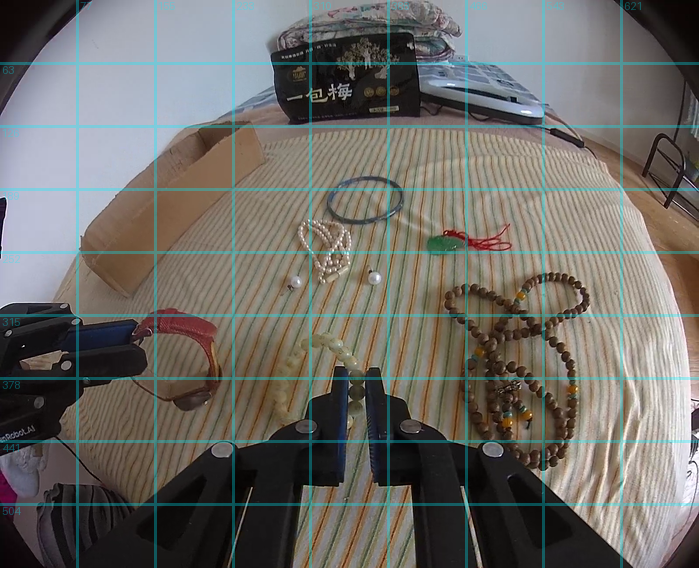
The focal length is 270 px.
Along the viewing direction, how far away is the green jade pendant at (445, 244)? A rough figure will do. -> 0.19 meters
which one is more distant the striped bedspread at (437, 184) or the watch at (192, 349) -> The striped bedspread
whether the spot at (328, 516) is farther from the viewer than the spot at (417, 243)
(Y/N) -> N
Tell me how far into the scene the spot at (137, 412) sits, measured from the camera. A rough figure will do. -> 0.15 meters
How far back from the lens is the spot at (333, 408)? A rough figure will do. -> 0.09 meters
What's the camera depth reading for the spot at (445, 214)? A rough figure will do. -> 0.21 meters
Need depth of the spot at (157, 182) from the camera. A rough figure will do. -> 0.31 meters
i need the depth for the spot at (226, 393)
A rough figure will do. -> 0.15 meters
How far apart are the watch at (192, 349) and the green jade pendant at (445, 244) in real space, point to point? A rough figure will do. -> 0.21 meters
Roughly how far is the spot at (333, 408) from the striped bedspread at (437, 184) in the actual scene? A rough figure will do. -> 0.22 meters
